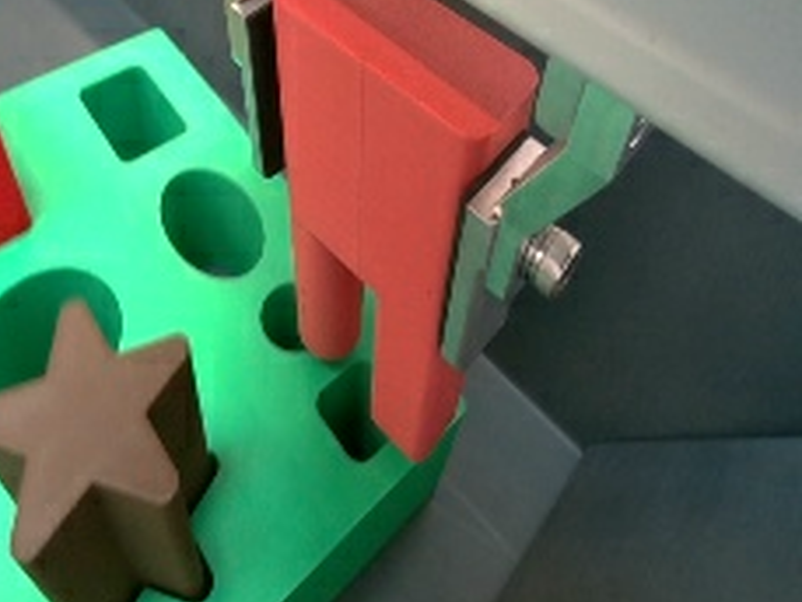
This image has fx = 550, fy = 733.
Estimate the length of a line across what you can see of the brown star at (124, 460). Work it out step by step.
Physical span ≈ 5.2 cm
Opposite edges: (14, 500), (202, 432)
Span in the image = √((202 - 14)² + (500 - 432)²) = 200 px
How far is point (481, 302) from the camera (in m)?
0.123
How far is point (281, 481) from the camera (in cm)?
18.2
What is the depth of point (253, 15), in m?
0.136
